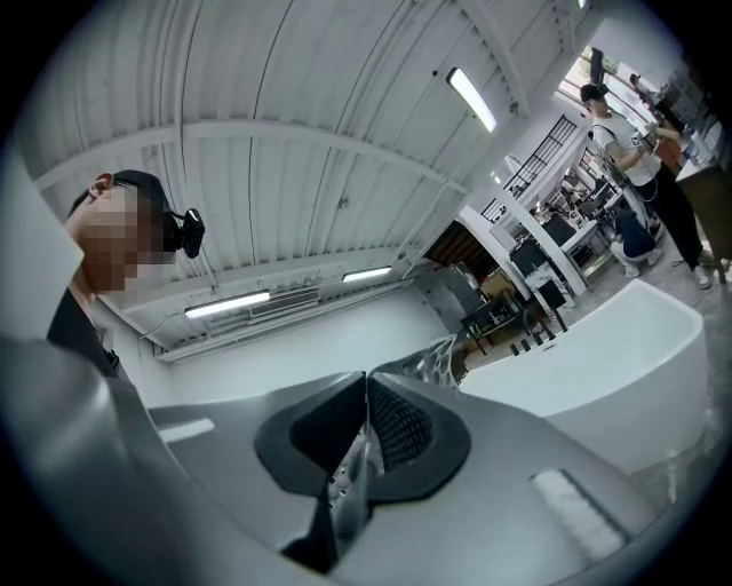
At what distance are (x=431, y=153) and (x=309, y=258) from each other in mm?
2305

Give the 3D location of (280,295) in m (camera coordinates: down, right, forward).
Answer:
(0.089, -1.480, 2.693)

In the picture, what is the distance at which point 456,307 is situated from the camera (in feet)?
16.434

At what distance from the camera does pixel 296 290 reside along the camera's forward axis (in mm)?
2859

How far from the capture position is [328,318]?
12.869ft

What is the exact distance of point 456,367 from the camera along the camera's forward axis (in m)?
1.850

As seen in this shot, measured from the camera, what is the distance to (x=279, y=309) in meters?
2.808

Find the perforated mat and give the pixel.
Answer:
(349, 481)

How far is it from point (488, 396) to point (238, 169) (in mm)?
2503

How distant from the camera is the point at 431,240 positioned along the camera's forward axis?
12.343ft

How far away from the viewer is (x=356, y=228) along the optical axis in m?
2.549

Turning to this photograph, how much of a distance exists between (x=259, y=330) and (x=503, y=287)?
14.991 ft

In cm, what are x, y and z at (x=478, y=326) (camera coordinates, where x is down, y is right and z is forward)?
(78.6, 236.0, 334.3)

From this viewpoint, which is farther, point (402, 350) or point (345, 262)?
point (402, 350)

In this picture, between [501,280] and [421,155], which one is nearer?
[421,155]

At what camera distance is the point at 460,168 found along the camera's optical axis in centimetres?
243.0

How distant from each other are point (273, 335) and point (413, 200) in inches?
144.83
